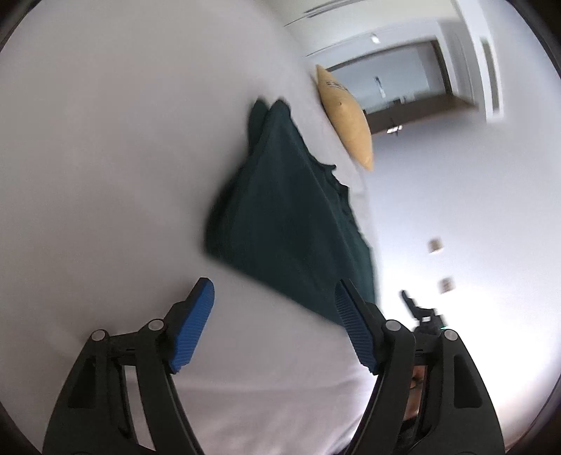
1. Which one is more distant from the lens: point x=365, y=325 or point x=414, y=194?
Point x=414, y=194 is further.
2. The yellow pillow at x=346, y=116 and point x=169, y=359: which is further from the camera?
The yellow pillow at x=346, y=116, it's more distant.
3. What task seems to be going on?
The gripper seems to be handling or folding a dark cloth on a bed-like surface.
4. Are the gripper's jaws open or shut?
The gripper's jaws are open, with a wide gap between them.
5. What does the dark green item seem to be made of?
It seems to be made of soft fabric.
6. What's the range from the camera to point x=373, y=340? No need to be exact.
Its depth is about 3 inches.
